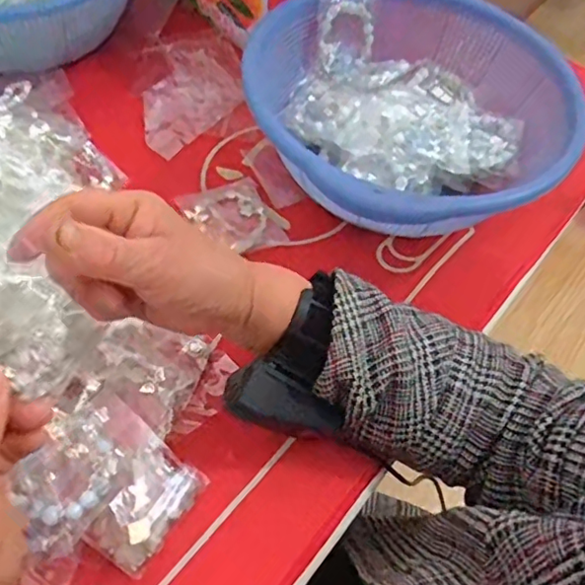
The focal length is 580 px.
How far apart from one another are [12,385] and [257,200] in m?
0.260

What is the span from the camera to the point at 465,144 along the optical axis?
1.571ft

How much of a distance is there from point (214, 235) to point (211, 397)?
14.1 cm

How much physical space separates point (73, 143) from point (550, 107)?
15.05 inches

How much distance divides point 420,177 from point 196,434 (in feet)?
0.874

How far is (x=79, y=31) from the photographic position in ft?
1.699

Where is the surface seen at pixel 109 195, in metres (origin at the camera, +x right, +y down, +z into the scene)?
(-0.094, -0.050, 0.303)

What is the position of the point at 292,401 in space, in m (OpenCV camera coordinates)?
(0.000, 0.062, 0.329)

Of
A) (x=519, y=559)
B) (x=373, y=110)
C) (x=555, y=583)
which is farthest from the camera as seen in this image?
(x=373, y=110)

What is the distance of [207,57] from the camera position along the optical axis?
1.848ft

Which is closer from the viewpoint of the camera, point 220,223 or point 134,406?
point 134,406

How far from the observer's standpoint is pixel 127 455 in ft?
1.105

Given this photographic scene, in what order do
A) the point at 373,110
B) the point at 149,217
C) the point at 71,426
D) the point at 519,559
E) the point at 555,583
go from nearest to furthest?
the point at 555,583 < the point at 519,559 < the point at 149,217 < the point at 71,426 < the point at 373,110

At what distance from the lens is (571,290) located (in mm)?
1579

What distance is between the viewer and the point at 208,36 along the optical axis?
1.912 ft

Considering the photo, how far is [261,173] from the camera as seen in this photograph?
0.506m

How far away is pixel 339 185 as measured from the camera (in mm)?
389

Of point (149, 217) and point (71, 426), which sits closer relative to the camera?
point (149, 217)

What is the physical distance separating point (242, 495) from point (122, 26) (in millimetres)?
465

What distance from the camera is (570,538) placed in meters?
0.228

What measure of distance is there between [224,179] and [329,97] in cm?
11.3

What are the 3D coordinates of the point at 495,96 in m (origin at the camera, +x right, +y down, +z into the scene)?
(0.181, -0.175, 0.521)

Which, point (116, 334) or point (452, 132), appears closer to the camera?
point (116, 334)
